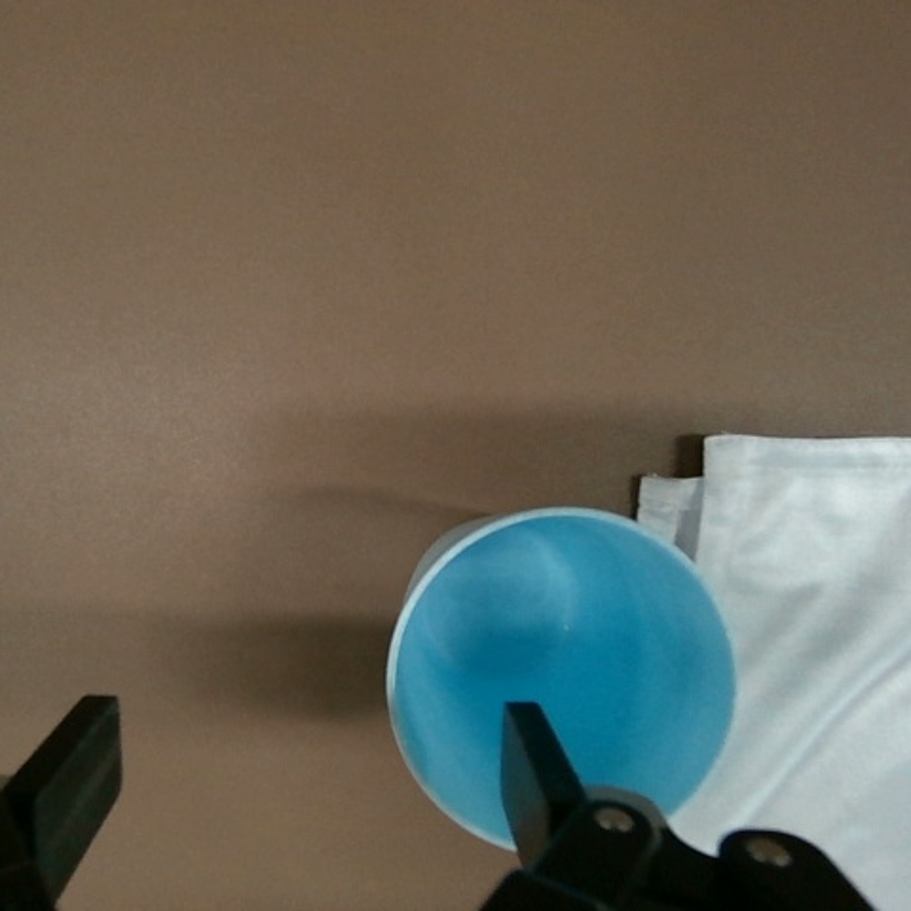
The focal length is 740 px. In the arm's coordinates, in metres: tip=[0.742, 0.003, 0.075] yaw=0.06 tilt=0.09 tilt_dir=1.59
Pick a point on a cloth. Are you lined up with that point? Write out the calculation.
Cloth: pixel (820, 541)
Where the gripper would land: (325, 654)
Gap right in the picture ~ 0.160 m
Gap up in the picture ~ 0.034 m
Picture right, in the arm's axes = (cos(yaw), sin(yaw)) = (cos(0.06), sin(0.06)) = (0.998, 0.060)
Picture up, in the arm's axes = (-sin(yaw), cos(yaw)) = (-0.060, 0.998)
Move = gap right * picture right + gap up * picture up = 0.160 * (0.998, 0.060) + 0.034 * (-0.060, 0.998) = (0.158, 0.044) m
New position = tip + move = (0.742, 0.003) + (0.158, 0.044) = (0.900, 0.047) m
Distance to move = sqrt(0.158**2 + 0.044**2) = 0.164 m
Lined up (within 0.02 m)? 0.164 >= 0.02, so no
